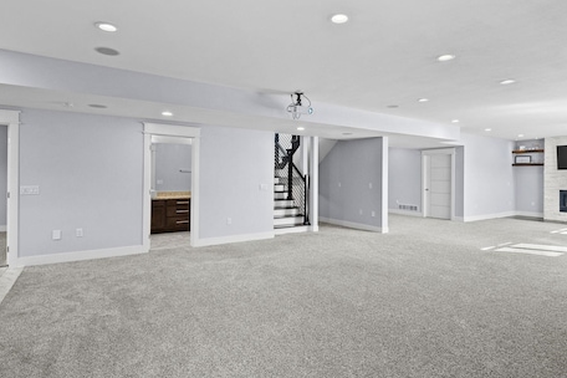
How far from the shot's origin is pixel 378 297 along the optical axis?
3.86m

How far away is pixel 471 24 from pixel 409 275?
3193 mm

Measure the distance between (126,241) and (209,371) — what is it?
13.5 ft

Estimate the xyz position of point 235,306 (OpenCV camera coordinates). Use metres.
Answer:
(-0.49, 1.21, 3.65)

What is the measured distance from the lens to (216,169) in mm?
6770

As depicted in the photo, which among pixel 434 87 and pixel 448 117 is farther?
pixel 448 117

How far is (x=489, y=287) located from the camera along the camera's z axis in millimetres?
4181

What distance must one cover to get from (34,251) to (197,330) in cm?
367

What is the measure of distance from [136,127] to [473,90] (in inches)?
214

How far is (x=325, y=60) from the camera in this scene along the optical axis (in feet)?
12.5

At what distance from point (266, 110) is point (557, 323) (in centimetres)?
439

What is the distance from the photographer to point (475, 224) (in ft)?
31.6

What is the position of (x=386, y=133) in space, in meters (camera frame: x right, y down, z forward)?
(2.31, -1.25, 7.64)

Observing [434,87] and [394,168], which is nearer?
[434,87]

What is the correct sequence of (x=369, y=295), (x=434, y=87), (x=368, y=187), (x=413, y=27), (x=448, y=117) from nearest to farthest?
(x=413, y=27) → (x=369, y=295) → (x=434, y=87) → (x=448, y=117) → (x=368, y=187)

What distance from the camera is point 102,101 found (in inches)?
179

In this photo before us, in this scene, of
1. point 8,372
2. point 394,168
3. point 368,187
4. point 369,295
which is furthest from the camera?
point 394,168

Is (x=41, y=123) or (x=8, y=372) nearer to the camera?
(x=8, y=372)

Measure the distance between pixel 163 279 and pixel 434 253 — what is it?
448 cm

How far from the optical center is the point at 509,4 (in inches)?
98.8

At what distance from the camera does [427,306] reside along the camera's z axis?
3606 mm

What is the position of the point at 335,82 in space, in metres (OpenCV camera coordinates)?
(0.72, -1.49, 4.72)

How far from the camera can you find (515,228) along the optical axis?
892 cm
